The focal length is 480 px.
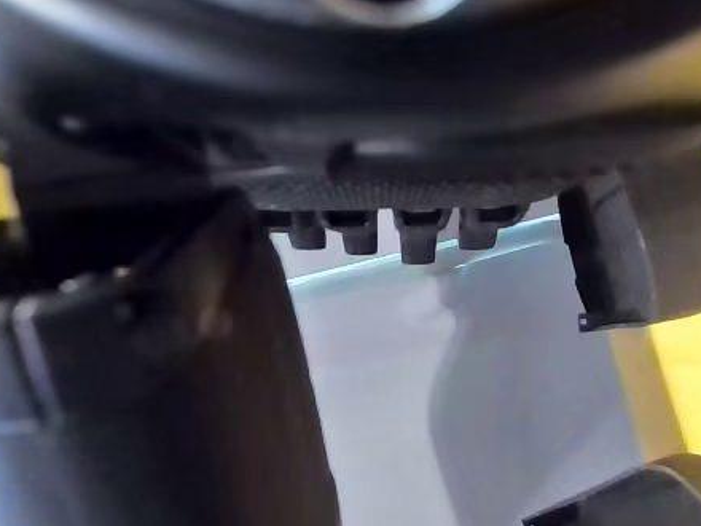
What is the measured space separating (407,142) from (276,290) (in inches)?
1.11

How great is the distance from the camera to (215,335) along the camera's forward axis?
0.178ft

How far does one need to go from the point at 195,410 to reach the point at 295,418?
28 mm

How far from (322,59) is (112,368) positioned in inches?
1.62

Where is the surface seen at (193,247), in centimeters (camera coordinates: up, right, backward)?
(0.2, -1.7, -5.3)

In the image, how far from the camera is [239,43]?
0.057 meters

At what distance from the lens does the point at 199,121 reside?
0.060 m

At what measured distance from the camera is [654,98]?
63 millimetres

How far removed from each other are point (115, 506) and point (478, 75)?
0.211 feet

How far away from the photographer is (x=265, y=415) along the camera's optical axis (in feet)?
0.211

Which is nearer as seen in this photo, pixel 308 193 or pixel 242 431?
pixel 242 431

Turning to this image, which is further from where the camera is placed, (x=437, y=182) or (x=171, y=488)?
(x=437, y=182)

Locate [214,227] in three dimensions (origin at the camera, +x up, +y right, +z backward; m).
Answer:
(0.004, -0.017, -0.059)

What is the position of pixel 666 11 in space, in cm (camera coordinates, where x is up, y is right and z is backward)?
(3.2, 4.0, -6.3)

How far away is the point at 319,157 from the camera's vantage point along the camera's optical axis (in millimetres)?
65

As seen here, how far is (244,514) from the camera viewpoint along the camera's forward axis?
6.1cm

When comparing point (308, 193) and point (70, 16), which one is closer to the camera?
point (70, 16)

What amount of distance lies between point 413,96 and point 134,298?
0.040 m

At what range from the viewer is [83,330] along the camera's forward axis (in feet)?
0.146

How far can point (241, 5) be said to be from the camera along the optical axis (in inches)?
2.25
